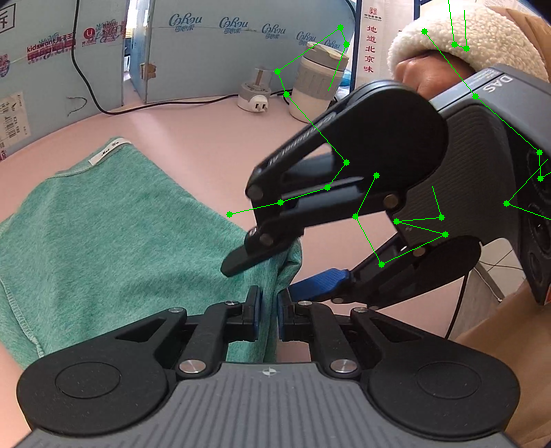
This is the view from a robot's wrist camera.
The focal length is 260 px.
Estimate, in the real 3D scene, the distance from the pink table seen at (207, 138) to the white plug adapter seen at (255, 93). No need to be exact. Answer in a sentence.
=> The pink table seen at (207, 138) and the white plug adapter seen at (255, 93) are 144 millimeters apart.
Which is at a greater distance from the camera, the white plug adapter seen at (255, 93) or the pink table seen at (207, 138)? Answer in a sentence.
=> Of the white plug adapter seen at (255, 93) and the pink table seen at (207, 138), the one sitting further away is the white plug adapter.
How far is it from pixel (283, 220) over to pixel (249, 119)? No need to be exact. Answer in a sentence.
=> Taking depth into account, pixel (283, 220) and pixel (249, 119) are 342 millimeters apart.
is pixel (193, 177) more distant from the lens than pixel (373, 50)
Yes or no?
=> No.
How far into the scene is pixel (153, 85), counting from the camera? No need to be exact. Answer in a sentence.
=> Pixel (153, 85) lies at roughly 335 millimeters from the camera.
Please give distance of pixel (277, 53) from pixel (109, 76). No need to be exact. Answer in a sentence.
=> The vector from pixel (277, 53) to pixel (109, 76) has a length of 306 millimeters.
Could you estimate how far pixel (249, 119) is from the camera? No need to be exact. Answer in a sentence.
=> Pixel (249, 119) appears at a camera distance of 396 millimeters.
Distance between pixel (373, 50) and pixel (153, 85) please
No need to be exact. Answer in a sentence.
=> In the real scene, pixel (373, 50) and pixel (153, 85) are separated by 428 millimeters, point to point.
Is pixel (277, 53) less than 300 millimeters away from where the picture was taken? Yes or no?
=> No.
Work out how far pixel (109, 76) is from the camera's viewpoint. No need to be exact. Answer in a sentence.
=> Relative to the camera, pixel (109, 76) sits at a depth of 278 millimeters.
